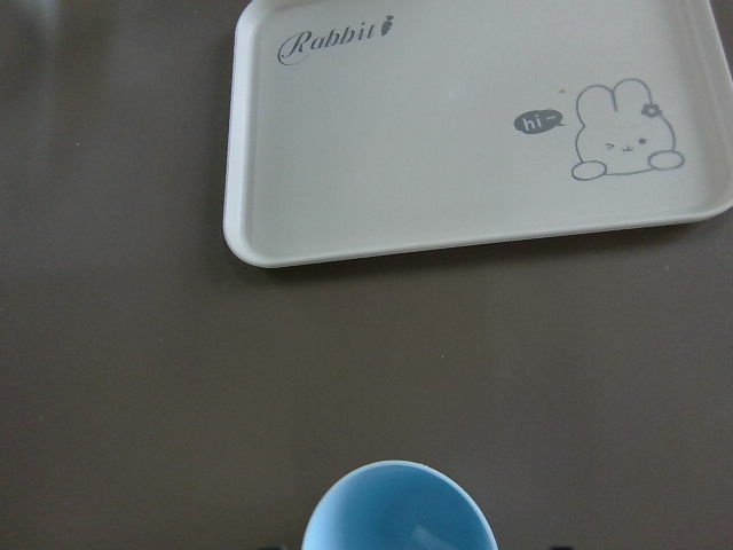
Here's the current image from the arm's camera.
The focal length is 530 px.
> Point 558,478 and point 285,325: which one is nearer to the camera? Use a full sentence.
Between point 558,478 and point 285,325, the one more in the foreground is point 558,478.
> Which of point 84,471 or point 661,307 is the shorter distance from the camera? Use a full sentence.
Checking point 84,471 against point 661,307, the one with less depth is point 661,307.
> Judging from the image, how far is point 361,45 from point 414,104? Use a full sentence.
As the crow flies, point 361,45 to point 414,104 is 0.066 metres.
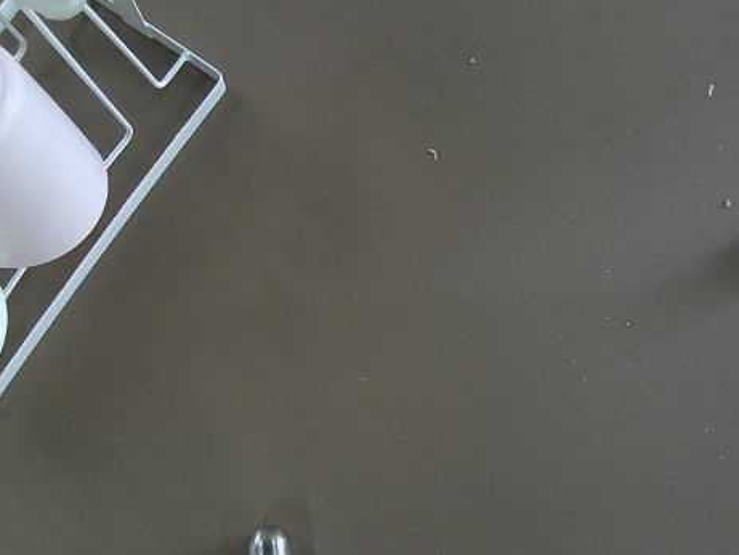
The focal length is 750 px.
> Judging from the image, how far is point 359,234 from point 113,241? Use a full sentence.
As the crow flies, point 359,234 to point 113,241 is 0.140 metres.
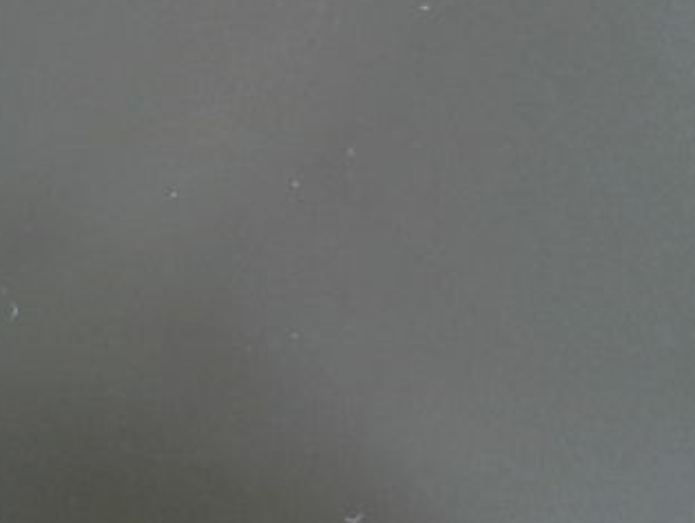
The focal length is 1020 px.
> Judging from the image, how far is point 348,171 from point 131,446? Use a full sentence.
As the crow flies, point 348,171 to point 131,446 is 0.084 metres.
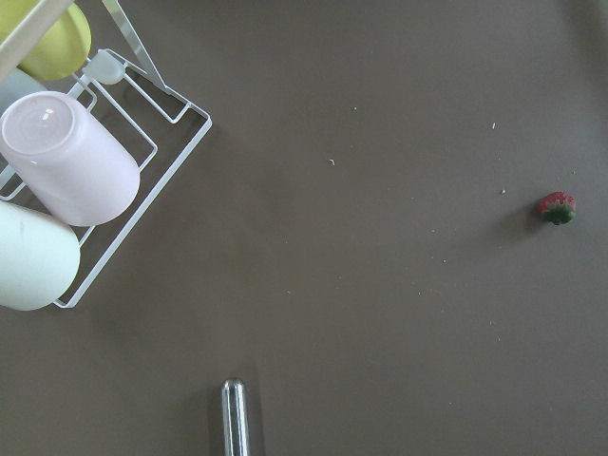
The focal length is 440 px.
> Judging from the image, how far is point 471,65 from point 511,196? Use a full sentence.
As the crow flies, point 471,65 to point 511,196 is 0.148 metres.
